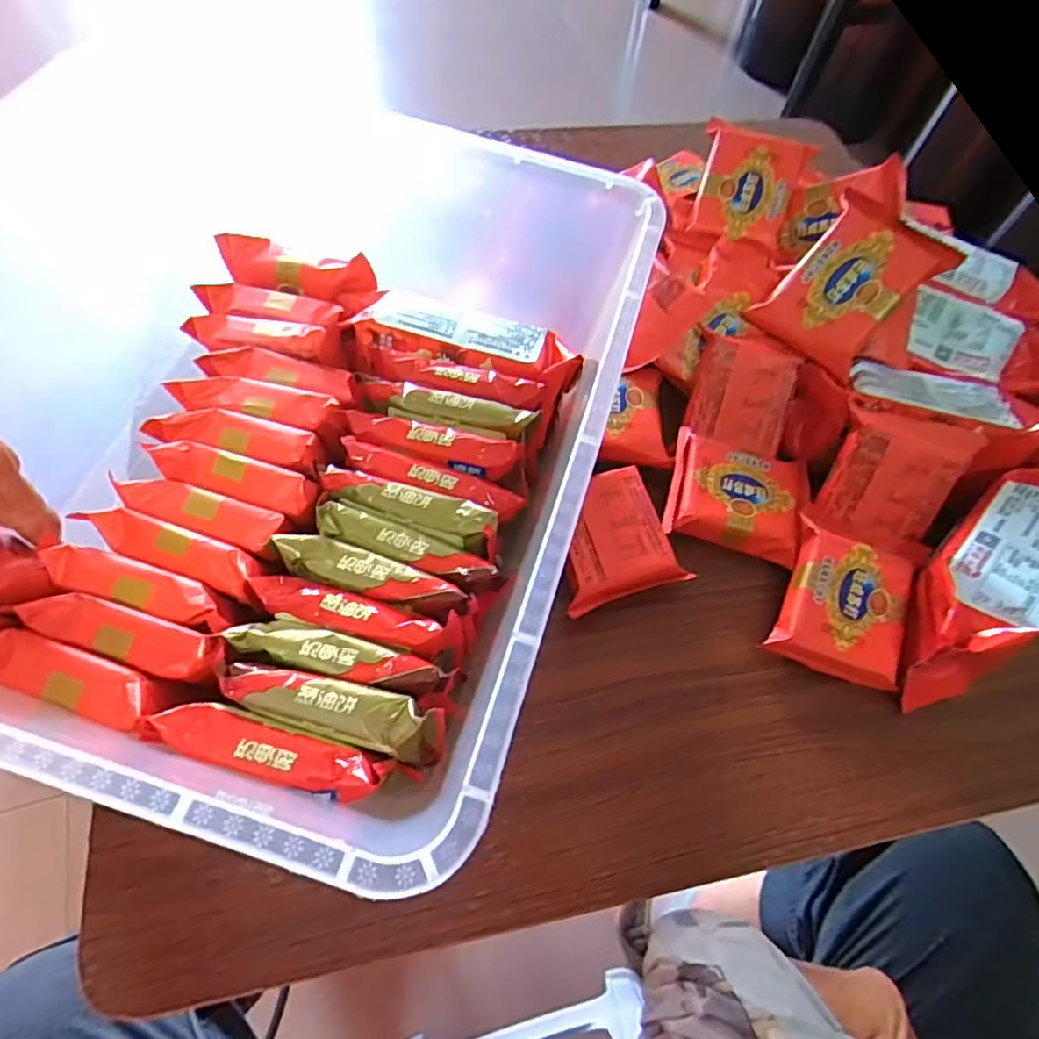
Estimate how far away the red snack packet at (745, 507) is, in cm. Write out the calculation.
Endpoints: (671, 478), (800, 517)
Real size ≈ 7.8 cm
Size in pixels = √((800 - 671)² + (517 - 478)²) = 135 px
Focal length ≈ 630 px
Distance = focal length × real size / size in pixels = 630 × 7.8 / 135 = 36.4 cm
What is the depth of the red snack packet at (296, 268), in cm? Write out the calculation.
Endpoints: (220, 257), (376, 283)
Real size ≈ 9.1 cm
Size in pixels = √((376 - 220)² + (283 - 257)²) = 158 px
Distance = focal length × real size / size in pixels = 630 × 9.1 / 158 = 36.3 cm
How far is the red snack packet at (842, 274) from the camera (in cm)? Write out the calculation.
Endpoints: (908, 222), (798, 353)
Real size ≈ 9.5 cm
Size in pixels = √((908 - 798)² + (353 - 222)²) = 171 px
Distance = focal length × real size / size in pixels = 630 × 9.5 / 171 = 35.0 cm
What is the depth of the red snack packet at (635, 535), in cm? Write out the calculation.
Endpoints: (568, 616), (693, 573)
Real size ≈ 7.2 cm
Size in pixels = √((693 - 568)² + (616 - 573)²) = 132 px
Distance = focal length × real size / size in pixels = 630 × 7.2 / 132 = 34.4 cm
